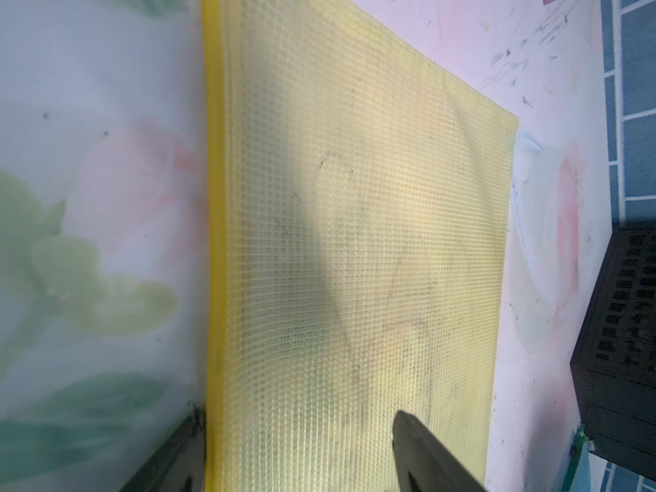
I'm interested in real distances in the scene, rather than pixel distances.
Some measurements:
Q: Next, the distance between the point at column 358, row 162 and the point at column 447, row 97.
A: 8.5 centimeters
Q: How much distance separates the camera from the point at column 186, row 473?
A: Estimated at 6.9 centimeters.
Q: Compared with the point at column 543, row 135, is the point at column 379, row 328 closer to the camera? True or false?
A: True
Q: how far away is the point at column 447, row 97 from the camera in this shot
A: Roughly 17.6 centimeters.
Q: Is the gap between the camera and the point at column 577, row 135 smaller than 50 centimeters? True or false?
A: True
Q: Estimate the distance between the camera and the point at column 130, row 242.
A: 7.5 centimeters from the camera.
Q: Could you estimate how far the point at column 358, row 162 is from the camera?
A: Maybe 13.0 centimeters.
